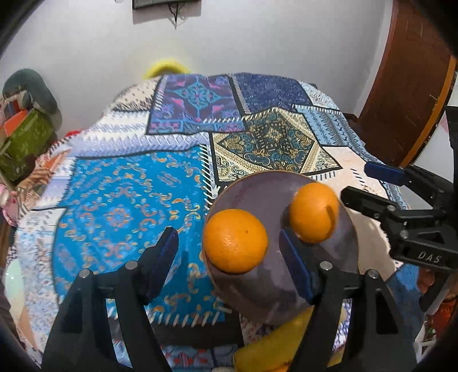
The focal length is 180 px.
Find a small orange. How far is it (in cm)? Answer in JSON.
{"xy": [234, 239], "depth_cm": 14.3}
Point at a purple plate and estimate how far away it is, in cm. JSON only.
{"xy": [264, 295], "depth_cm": 15.4}
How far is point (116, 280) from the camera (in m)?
0.060
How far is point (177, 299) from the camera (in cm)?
14.3
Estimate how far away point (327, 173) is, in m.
0.277
